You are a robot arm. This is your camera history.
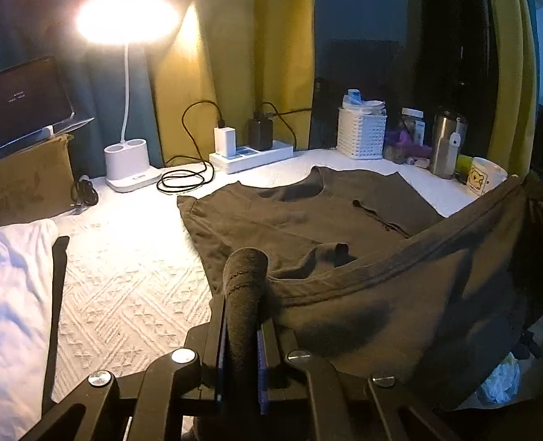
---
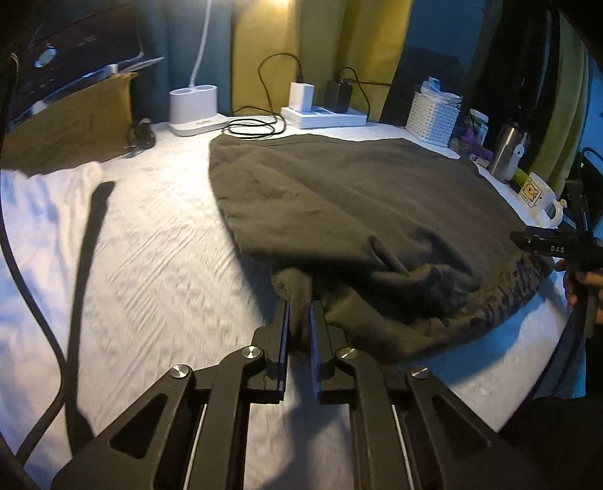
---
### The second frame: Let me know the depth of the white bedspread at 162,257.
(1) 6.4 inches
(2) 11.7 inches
1

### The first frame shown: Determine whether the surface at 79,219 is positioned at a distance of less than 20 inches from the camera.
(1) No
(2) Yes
2

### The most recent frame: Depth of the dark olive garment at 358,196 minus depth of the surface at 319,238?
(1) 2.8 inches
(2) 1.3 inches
1

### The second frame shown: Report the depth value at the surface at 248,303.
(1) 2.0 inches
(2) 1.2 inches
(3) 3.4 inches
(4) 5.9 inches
4

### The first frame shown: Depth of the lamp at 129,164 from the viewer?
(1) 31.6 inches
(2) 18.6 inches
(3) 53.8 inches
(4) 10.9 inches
2

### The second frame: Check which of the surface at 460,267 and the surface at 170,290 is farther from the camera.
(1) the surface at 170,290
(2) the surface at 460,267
2

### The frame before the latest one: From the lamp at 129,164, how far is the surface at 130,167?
0.3 inches

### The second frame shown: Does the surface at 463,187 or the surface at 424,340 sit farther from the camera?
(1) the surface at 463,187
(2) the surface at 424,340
1

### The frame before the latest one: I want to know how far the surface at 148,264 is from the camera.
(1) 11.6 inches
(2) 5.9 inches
1

